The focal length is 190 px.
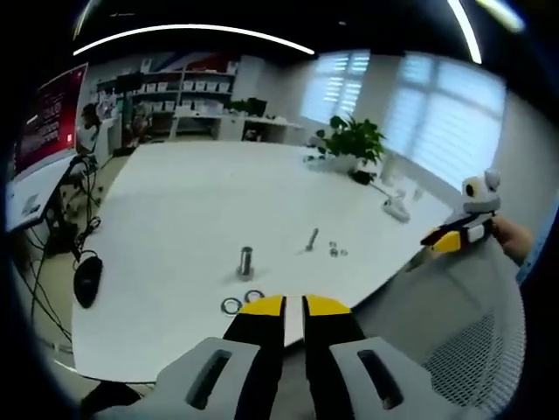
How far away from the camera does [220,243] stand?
380mm

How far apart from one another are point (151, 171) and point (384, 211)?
100.2 centimetres

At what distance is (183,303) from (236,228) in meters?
0.226

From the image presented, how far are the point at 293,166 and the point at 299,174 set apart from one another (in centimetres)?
11.2

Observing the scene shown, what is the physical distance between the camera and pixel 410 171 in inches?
80.86

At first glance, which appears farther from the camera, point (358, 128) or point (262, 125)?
point (262, 125)

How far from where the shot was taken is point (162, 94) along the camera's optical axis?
3.698 meters

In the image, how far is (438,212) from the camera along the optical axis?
3.401 ft

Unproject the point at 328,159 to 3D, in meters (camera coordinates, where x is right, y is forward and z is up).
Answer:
(0.217, 1.017, 0.307)

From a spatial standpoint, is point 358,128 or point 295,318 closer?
point 295,318

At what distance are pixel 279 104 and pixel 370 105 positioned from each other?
3057 millimetres

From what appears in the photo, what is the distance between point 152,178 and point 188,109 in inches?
111.44

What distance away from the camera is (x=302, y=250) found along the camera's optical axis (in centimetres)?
42.6

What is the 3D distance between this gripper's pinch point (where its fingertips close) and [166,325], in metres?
0.236

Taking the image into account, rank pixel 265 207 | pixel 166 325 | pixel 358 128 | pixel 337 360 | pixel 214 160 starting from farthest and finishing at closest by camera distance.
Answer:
pixel 358 128
pixel 214 160
pixel 265 207
pixel 166 325
pixel 337 360

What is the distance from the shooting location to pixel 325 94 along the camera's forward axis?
10.652 ft

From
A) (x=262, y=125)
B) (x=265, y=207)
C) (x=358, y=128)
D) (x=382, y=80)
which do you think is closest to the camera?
(x=265, y=207)

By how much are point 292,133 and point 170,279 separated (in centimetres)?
364.0

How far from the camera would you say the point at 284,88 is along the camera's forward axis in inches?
173.17

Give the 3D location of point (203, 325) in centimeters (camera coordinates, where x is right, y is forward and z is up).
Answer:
(-13.5, 22.2, -17.1)

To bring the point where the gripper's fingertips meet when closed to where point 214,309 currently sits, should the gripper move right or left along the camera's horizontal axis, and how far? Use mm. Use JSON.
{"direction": "left", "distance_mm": 121}

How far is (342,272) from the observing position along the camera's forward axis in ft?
1.285

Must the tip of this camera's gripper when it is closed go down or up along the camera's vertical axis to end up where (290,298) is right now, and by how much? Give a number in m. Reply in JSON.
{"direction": "down", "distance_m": 0.103}

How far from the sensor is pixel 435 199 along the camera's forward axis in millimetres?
1349

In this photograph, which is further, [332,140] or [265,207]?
[332,140]

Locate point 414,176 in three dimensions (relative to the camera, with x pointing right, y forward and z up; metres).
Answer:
(1.635, 2.025, 0.490)

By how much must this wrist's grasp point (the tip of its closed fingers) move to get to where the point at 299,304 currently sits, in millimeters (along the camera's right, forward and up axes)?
(17, 177, -110)
